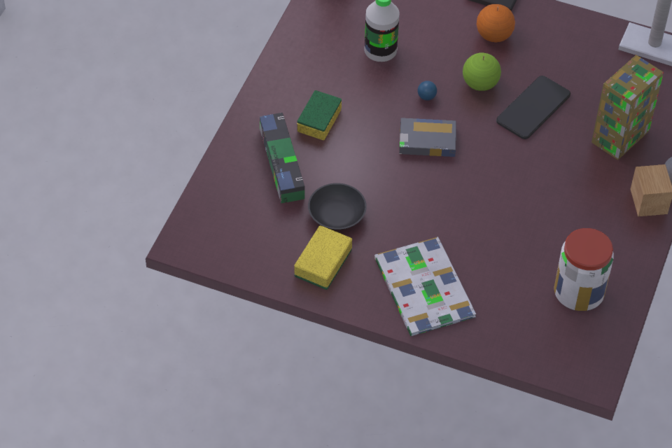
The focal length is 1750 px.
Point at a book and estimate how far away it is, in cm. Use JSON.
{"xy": [424, 286], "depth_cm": 307.6}
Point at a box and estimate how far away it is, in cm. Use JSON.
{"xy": [282, 157], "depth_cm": 321.0}
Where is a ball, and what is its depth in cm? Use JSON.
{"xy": [427, 90], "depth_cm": 332.4}
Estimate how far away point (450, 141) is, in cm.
326.4
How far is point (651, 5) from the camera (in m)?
4.728
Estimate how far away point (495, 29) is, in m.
3.399
